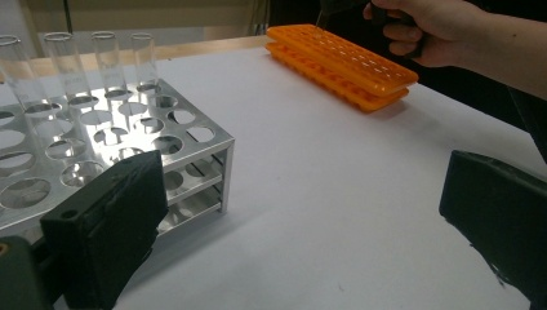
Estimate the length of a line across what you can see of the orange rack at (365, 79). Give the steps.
Actual size ≈ 24.5 cm
Edges: (267, 34), (400, 97)
Size in the image = √((400 - 267)² + (97 - 34)²) = 147 px
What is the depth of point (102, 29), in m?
1.35
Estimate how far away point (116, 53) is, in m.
0.19
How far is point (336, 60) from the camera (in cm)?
42.6
